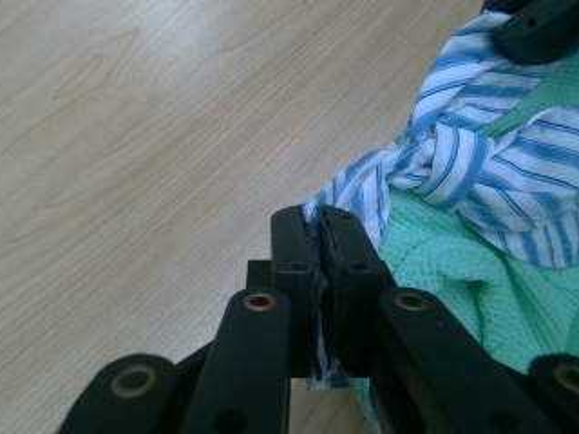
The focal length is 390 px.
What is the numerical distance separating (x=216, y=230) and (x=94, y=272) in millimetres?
53

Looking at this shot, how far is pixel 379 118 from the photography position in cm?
19.1

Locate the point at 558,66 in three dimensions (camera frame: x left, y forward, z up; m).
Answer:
(-0.079, 0.119, 0.045)

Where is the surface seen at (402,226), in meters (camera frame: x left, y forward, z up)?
(-0.031, 0.110, -0.003)

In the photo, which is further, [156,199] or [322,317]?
[156,199]

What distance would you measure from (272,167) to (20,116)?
13.1cm

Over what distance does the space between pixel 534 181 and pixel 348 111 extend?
104 mm

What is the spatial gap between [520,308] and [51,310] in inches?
6.74

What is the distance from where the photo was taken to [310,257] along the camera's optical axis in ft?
0.27

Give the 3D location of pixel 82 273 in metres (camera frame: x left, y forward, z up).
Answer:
(0.086, 0.158, -0.024)

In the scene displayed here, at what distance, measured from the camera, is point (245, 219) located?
16.9 cm

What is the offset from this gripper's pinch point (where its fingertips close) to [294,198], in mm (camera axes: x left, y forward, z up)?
(2, 60, 16)

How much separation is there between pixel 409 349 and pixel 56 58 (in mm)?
232

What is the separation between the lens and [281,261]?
0.261 ft

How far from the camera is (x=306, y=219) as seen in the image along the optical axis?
0.325 feet

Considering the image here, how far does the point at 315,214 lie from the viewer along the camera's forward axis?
0.328 feet

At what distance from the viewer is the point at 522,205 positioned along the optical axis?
10.6cm

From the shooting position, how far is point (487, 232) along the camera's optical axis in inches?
4.73

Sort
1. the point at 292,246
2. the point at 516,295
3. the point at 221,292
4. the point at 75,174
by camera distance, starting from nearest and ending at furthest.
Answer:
the point at 292,246
the point at 516,295
the point at 221,292
the point at 75,174

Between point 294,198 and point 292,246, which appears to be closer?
point 292,246

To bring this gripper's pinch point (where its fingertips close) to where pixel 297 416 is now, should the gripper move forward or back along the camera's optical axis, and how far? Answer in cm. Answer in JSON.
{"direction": "forward", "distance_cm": 2.5}

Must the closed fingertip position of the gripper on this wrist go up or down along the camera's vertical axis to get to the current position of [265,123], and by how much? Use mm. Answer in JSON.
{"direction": "up", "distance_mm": 53}

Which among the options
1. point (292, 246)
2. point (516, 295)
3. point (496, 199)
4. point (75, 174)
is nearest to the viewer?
point (292, 246)

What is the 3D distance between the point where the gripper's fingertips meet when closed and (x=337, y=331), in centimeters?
4.0

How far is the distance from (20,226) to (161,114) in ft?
0.27

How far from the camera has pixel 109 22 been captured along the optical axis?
8.55 inches

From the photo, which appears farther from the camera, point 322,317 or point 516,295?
point 516,295
